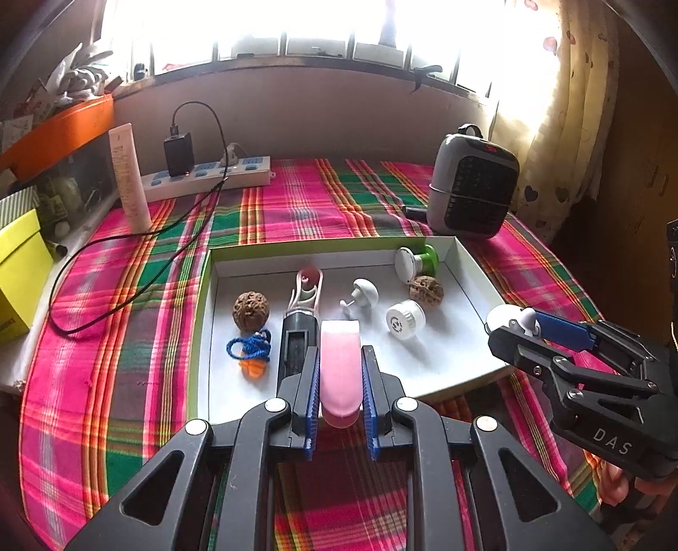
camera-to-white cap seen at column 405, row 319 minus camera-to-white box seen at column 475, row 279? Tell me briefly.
Just about -4.4 centimeters.
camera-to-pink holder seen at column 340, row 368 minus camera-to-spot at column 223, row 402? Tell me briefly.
Just about -4.3 centimeters.
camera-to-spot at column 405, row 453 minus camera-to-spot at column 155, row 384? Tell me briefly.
Just about -8.3 centimeters.
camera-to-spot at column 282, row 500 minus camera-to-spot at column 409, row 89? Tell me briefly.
Just about -33.3 centimeters.
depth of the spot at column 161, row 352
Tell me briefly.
16.7 centimeters or so.
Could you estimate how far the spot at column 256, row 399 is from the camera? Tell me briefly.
About 15.4 centimeters from the camera.
